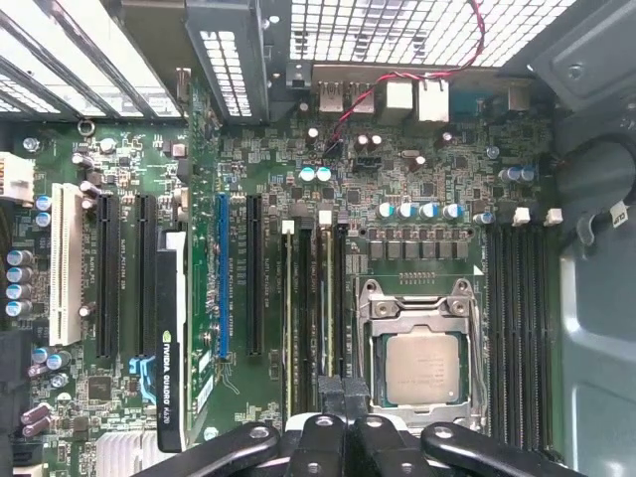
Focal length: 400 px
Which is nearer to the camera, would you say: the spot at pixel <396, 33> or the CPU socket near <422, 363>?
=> the spot at pixel <396, 33>
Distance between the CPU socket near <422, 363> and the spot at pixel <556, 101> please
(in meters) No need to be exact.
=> ~0.18 meters
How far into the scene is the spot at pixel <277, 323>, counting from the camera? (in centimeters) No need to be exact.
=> ~23 centimeters
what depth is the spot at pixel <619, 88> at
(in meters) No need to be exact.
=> ~0.17 meters
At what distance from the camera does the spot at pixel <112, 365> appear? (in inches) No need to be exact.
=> ~9 inches
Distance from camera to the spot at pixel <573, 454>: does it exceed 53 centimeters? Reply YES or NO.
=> NO
